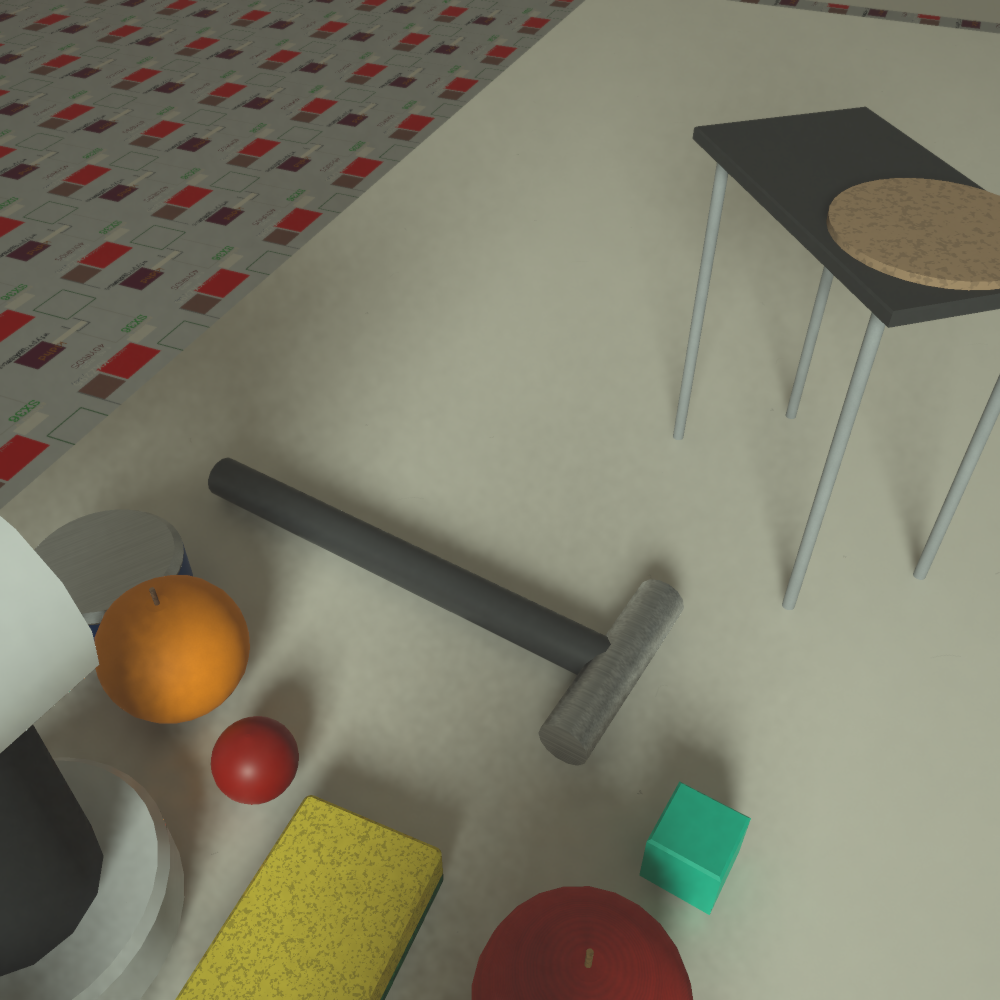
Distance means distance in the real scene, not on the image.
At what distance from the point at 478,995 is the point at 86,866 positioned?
16.2 cm

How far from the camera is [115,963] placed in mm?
370

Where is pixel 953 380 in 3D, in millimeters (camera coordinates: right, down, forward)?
(329, -87, 701)

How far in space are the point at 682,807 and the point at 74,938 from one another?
0.251 metres

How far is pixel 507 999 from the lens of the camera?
1.085ft

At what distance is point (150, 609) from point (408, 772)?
0.145 meters

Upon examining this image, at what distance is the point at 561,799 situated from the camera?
458 mm

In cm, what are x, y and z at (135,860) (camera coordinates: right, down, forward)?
(-15.0, 14.9, 39.9)

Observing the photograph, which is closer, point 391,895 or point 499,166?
point 391,895

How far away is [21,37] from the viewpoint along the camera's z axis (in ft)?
12.029

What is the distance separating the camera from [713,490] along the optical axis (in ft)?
2.018

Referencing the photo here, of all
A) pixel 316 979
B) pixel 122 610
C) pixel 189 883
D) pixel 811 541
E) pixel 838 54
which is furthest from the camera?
pixel 838 54

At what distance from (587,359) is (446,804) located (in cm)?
37.3

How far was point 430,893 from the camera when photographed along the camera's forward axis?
413 millimetres

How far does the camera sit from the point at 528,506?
23.79 inches

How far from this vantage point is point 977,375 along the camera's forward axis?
2.316 feet

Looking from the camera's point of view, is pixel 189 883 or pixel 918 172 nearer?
pixel 189 883
